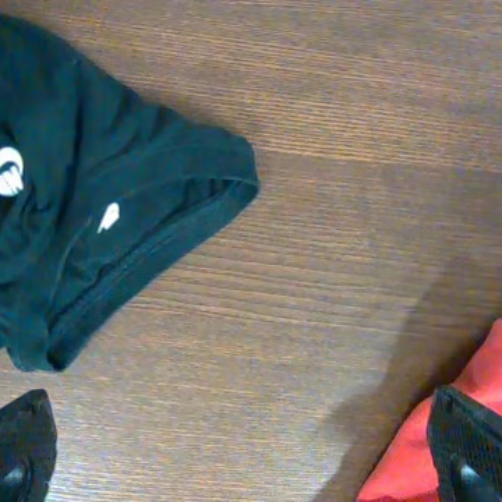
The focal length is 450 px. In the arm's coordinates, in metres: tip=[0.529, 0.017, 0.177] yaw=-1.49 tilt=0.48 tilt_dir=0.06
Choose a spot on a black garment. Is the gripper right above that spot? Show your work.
Black garment: pixel (10, 190)
Where the gripper would land: (239, 313)
Offset right in the picture ≈ -0.131 m
Offset up in the picture ≈ 0.070 m
Picture right, in the arm's axes = (cos(yaw), sin(yaw)) = (cos(-1.49), sin(-1.49)) = (0.081, -0.997)
Picture up, in the arm's axes = (-sin(yaw), cos(yaw)) = (0.997, 0.081)
Move = offset right * picture right + offset up * picture up = -0.131 * (0.081, -0.997) + 0.070 * (0.997, 0.081) = (0.059, 0.136) m
Target = tip + move = (0.529, 0.017) + (0.059, 0.136) = (0.588, 0.153) m
Length of the move = sqrt(0.059^2 + 0.136^2) = 0.148 m
Lined up (within 0.02 m)? 0.148 >= 0.02, so no
